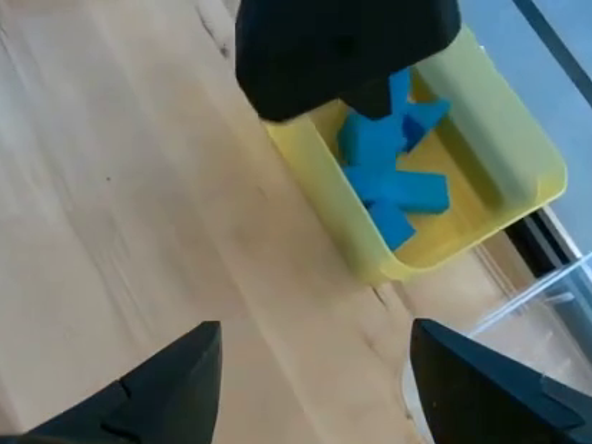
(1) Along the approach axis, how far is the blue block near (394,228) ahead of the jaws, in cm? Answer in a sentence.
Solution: It's 18.4 cm.
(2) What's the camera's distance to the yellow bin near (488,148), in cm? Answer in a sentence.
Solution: Its depth is about 31.3 cm.
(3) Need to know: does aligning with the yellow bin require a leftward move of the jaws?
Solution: No.
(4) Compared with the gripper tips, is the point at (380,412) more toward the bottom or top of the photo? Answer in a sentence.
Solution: The point at (380,412) is closer to the bottom edge than the gripper tips.
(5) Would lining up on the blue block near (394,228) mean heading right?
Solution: Yes.
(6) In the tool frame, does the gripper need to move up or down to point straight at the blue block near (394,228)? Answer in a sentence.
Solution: It's down.
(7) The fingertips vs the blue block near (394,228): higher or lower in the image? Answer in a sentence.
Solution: The fingertips are lower in the image.
